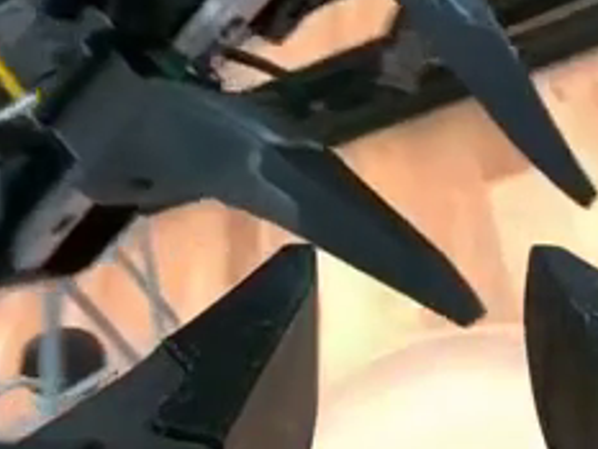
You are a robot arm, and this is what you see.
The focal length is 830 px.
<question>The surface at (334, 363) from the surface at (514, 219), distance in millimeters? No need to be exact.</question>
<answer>113 mm</answer>
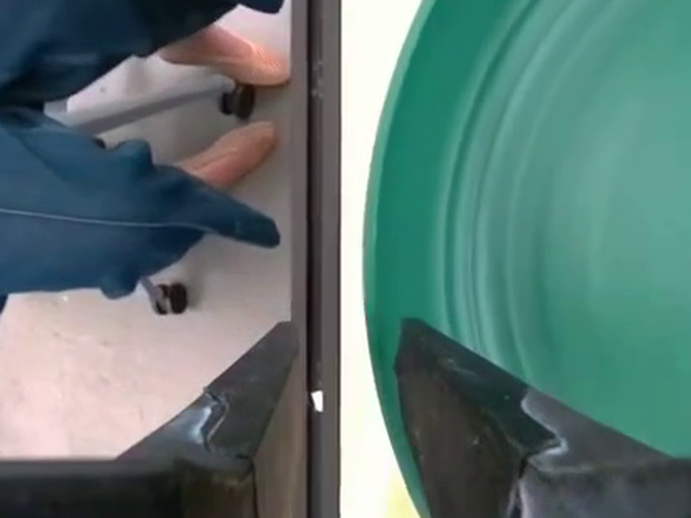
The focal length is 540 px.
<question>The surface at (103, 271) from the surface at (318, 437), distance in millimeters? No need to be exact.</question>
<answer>390 mm</answer>
